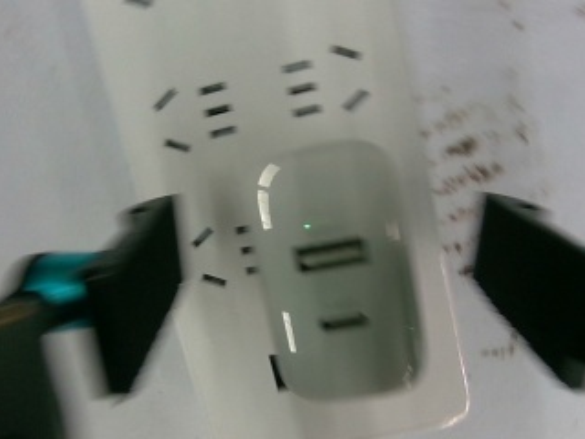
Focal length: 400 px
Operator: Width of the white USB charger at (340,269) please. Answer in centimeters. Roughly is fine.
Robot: About 4 cm.
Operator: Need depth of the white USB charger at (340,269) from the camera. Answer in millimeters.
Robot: About 120 mm.
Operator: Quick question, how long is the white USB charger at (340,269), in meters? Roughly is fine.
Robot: About 0.08 m.
